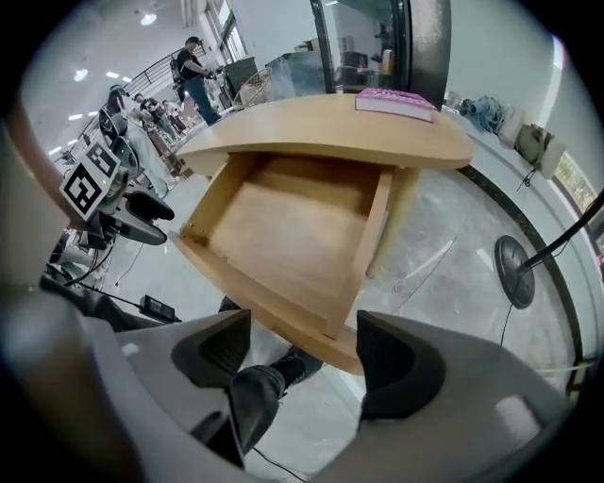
shallower of the spot at pixel (301, 281) and the drawer seen at (293, 225):
spot at pixel (301, 281)
